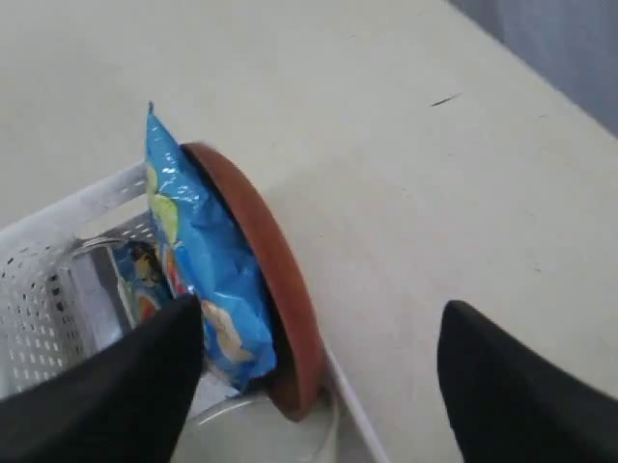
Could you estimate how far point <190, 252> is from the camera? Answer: 20.8 centimetres
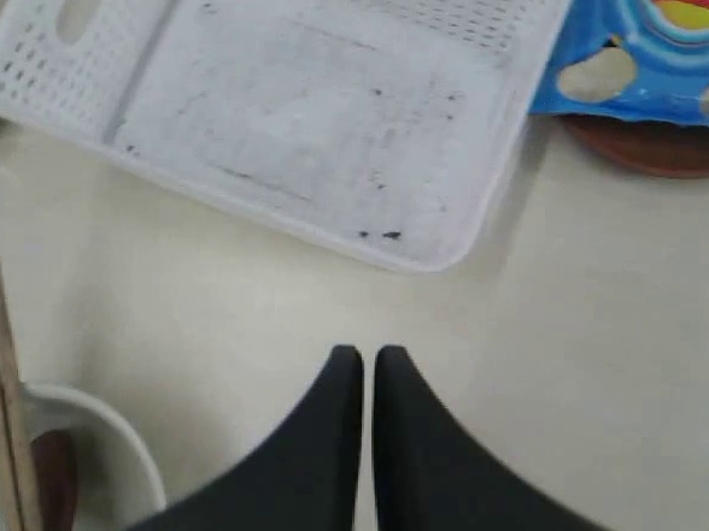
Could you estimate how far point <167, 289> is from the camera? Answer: 31.5 centimetres
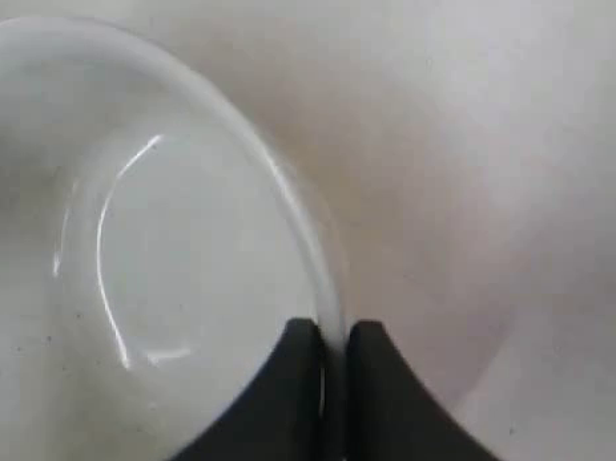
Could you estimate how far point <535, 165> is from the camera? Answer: 14.3 centimetres
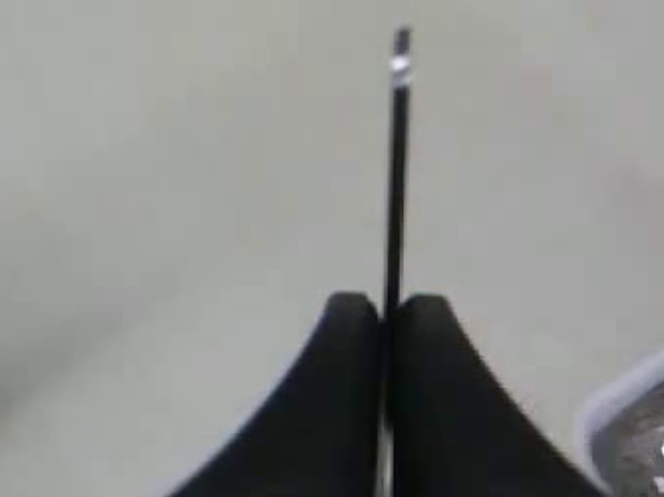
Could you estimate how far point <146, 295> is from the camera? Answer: 45.4 centimetres
